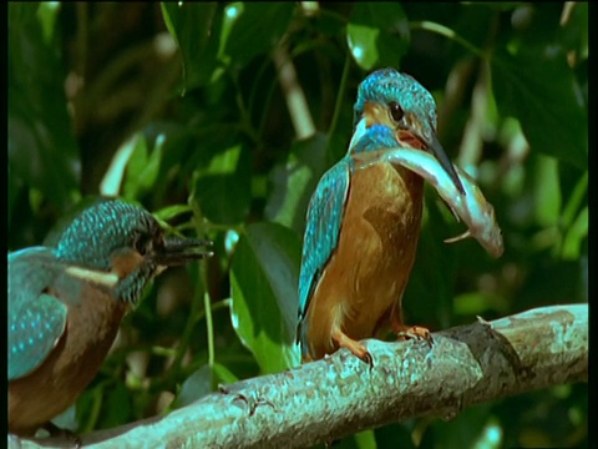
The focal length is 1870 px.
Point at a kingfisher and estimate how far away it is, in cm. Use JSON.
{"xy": [366, 223], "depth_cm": 80.7}
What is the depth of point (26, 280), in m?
0.781
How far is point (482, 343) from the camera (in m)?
0.838
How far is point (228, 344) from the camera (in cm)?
98.8
